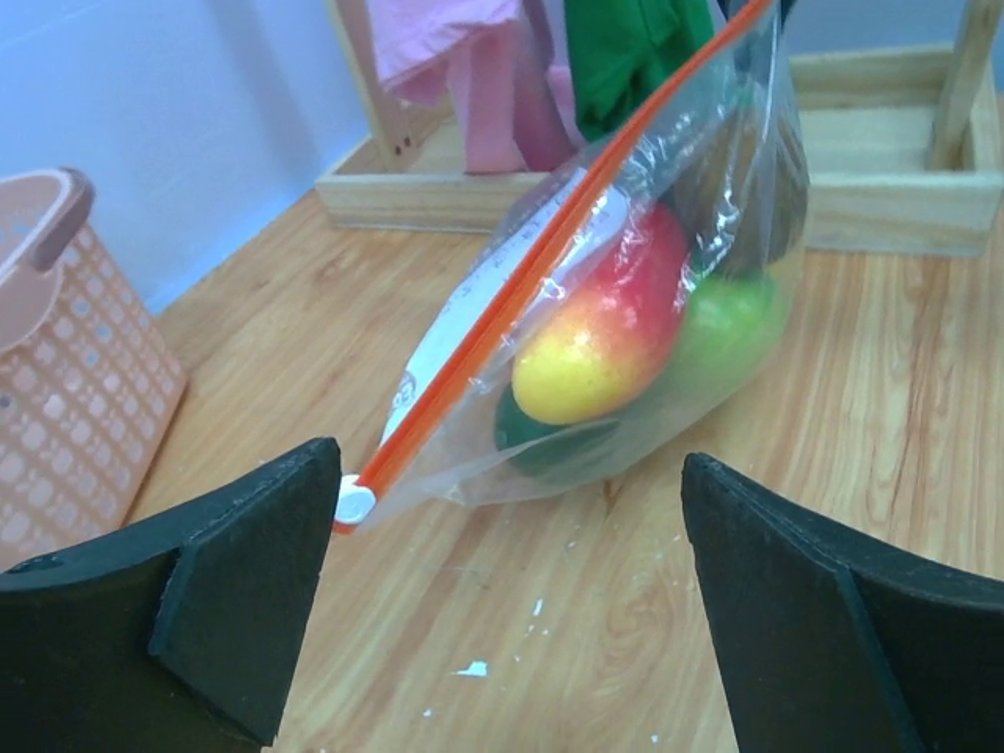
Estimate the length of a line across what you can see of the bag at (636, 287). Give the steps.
Physical size ≈ 22.5 cm
Edge pixels: (363, 525), (800, 145)
Size in pixels = sqrt((800 - 363)^2 + (525 - 145)^2) = 579 px
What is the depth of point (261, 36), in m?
0.671
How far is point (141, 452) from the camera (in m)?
0.428
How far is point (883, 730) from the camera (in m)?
0.069
